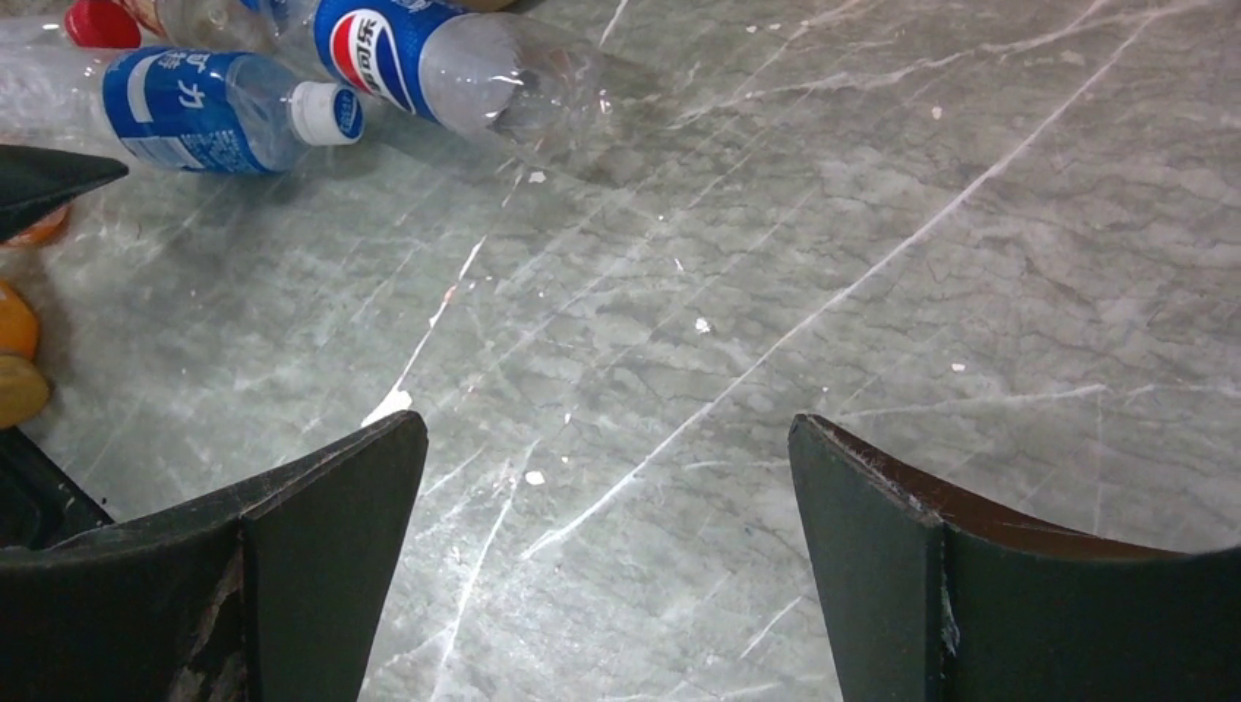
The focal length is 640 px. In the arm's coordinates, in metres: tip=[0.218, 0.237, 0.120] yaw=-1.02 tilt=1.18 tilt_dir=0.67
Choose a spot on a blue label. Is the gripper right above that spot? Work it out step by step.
Blue label: at (174, 120)
Going straight down, the gripper lands at: (700, 473)
Gap right in the picture ≈ -0.245 m
Gap up in the picture ≈ 0.173 m
Picture right, in the arm's axes = (cos(yaw), sin(yaw)) = (cos(-1.02), sin(-1.02)) = (0.523, -0.852)
Picture up, in the arm's axes = (-sin(yaw), cos(yaw)) = (0.852, 0.523)
Move = gap right × picture right + gap up × picture up = -0.245 × (0.523, -0.852) + 0.173 × (0.852, 0.523) = (0.019, 0.299) m
Goal = tip + move = (0.218, 0.237) + (0.019, 0.299) = (0.237, 0.536) m
Distance to move = √(0.019² + 0.299²) = 0.300 m
Lined up (within 0.02 m)? 0.300 ≥ 0.02, so no
